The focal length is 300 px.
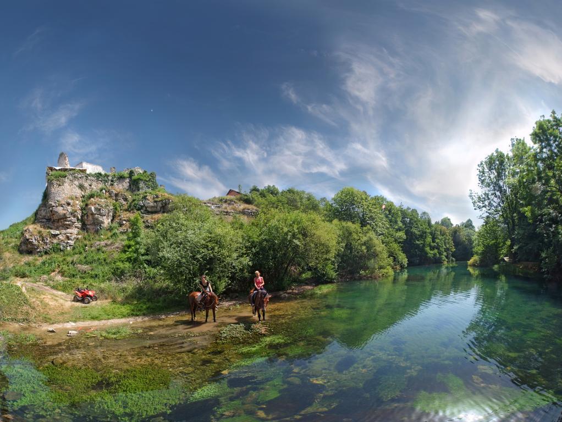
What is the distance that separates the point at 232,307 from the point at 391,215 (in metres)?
66.2

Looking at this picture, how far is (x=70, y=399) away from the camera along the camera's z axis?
695 centimetres

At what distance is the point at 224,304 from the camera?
73.3 ft

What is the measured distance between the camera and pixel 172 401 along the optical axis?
23.2 ft

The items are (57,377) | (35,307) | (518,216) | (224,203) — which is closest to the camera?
(57,377)

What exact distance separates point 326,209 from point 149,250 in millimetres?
42178

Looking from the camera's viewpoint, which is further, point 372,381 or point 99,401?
point 372,381

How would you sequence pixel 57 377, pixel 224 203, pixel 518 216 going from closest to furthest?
pixel 57 377 → pixel 518 216 → pixel 224 203

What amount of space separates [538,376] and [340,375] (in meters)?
5.66

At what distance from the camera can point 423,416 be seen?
256 inches

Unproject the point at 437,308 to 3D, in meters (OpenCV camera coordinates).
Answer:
(9.91, 6.18, 18.73)

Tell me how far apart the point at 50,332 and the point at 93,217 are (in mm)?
28906

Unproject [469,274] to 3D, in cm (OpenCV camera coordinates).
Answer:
(2765, 932, 4341)

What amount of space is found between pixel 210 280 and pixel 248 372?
42.8 feet

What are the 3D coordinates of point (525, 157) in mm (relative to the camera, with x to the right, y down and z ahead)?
(26481, -5809, 32031)

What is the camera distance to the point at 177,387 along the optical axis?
7.77m

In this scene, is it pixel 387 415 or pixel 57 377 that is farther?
pixel 57 377

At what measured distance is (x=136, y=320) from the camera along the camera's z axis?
17.0 m

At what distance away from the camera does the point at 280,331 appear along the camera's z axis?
45.5ft

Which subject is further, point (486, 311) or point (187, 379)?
point (486, 311)

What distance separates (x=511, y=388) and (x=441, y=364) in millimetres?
1982

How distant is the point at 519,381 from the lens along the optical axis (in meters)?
8.21

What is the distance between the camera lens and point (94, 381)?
801cm
